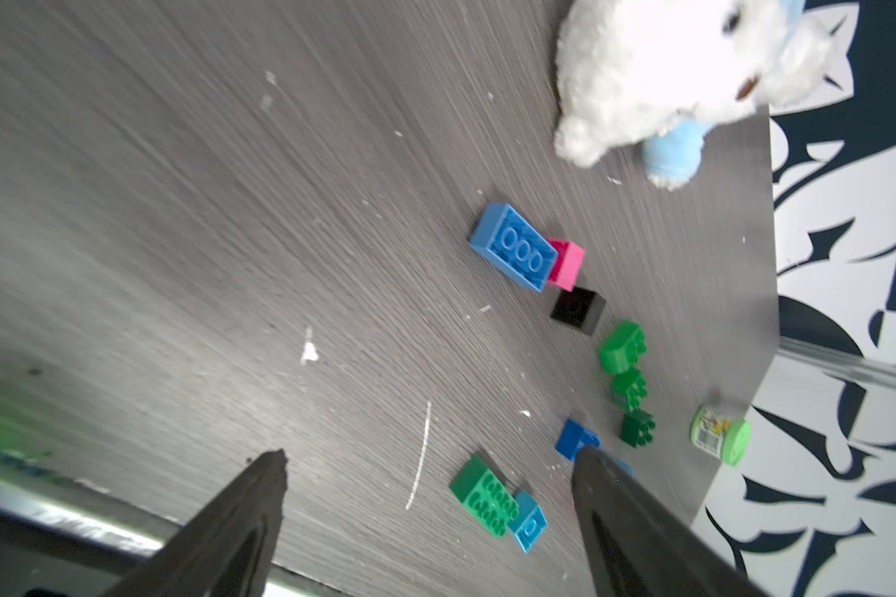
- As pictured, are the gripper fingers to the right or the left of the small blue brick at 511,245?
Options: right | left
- left
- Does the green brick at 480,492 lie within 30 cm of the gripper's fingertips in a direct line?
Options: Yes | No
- Yes
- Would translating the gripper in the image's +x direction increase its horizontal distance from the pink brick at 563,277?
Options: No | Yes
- No
